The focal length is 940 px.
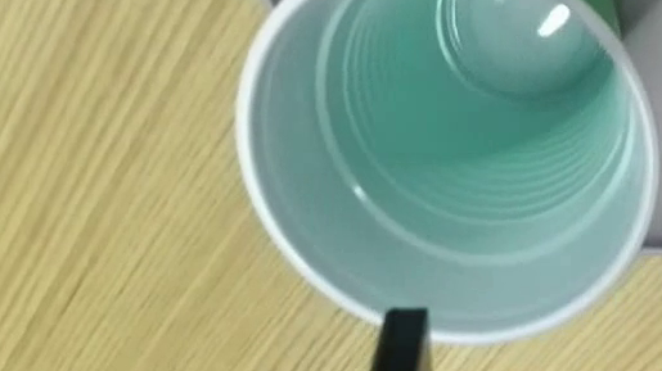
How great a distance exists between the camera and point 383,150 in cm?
24.7

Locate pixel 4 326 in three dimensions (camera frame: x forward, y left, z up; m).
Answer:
(0.429, 0.135, -0.061)

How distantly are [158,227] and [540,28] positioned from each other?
0.172 metres

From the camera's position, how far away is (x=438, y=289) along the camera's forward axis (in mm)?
223

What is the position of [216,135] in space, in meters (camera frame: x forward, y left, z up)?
(0.357, 0.040, 0.018)

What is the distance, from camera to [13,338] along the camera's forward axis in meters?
0.430

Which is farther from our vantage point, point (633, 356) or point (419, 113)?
point (633, 356)

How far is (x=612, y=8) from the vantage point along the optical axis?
0.279 metres

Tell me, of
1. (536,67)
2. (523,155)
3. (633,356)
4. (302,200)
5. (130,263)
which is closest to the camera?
(302,200)

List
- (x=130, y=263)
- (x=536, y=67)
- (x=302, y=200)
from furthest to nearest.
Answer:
(x=130, y=263) → (x=536, y=67) → (x=302, y=200)

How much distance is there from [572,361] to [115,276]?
0.185 metres

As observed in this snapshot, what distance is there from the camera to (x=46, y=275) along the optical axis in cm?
40.9

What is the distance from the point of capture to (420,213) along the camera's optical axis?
241 millimetres

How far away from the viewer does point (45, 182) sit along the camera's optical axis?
0.392 m

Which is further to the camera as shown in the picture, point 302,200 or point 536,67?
point 536,67

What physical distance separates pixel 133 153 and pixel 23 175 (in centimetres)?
5.0

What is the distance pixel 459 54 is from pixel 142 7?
11.7cm

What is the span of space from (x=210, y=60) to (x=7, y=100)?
86 millimetres

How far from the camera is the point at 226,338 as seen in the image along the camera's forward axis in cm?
39.0

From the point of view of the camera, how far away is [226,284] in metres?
0.381

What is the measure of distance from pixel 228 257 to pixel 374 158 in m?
0.147

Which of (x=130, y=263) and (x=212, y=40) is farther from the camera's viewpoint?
(x=130, y=263)

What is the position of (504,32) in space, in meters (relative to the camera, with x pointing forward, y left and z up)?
(0.292, -0.054, 0.048)
